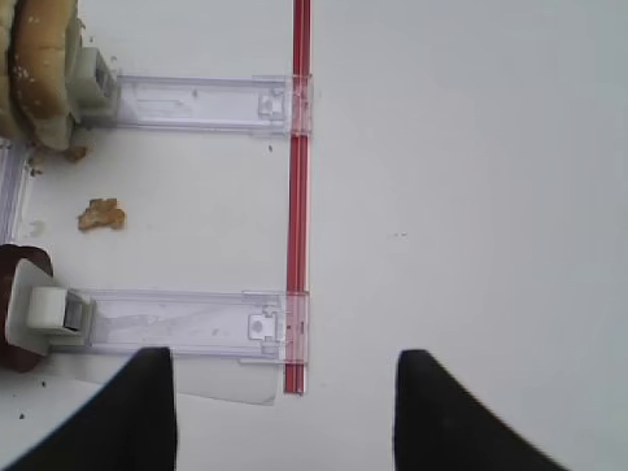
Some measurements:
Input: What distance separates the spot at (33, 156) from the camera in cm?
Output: Roughly 36.2 centimetres.
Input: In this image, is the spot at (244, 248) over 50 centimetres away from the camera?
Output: no
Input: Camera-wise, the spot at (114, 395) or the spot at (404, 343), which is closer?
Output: The spot at (114, 395) is the nearer one.
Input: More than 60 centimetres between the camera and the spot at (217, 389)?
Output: no
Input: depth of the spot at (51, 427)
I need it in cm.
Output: Close to 32.0 centimetres.
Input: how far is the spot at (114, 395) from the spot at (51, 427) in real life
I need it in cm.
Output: My estimate is 25.7 centimetres.
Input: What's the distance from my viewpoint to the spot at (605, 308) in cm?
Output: Estimated at 35.6 centimetres.
